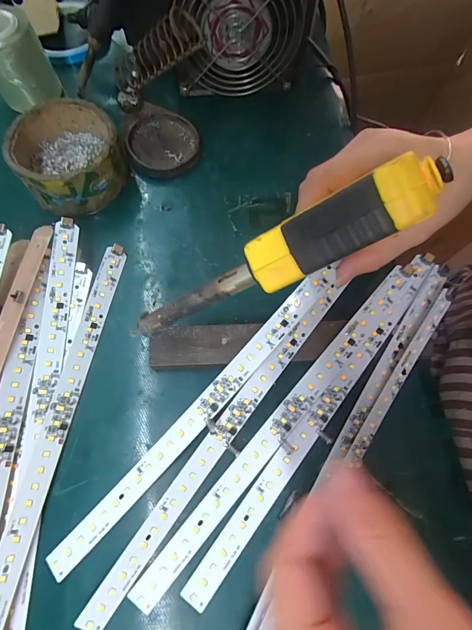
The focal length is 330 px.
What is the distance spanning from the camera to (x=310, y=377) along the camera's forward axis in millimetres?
236

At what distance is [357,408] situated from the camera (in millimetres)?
231

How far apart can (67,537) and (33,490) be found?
0.037 m

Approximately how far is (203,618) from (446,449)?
0.645ft

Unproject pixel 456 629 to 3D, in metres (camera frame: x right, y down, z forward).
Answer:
(0.066, 0.094, 0.099)

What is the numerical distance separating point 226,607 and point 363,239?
229 mm

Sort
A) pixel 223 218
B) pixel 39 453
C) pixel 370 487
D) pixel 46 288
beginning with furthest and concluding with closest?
pixel 223 218, pixel 46 288, pixel 39 453, pixel 370 487

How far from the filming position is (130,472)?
0.735 feet

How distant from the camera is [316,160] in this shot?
0.329m

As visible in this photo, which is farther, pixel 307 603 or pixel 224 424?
pixel 224 424

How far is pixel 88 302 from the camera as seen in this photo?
260 mm

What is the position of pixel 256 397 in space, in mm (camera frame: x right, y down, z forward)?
(14, 59, 235)

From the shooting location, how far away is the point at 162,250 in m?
0.288

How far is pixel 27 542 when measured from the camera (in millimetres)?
207

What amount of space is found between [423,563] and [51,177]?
314 millimetres

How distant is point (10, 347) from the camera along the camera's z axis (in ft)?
0.768

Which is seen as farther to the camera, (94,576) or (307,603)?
(94,576)

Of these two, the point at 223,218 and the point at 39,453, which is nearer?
the point at 39,453

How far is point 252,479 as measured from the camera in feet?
0.733

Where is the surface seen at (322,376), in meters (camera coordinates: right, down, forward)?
(0.062, 0.044, 0.237)

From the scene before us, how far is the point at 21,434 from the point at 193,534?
0.447 feet

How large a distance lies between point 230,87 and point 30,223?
229 mm

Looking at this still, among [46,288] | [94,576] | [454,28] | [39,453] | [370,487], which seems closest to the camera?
[370,487]
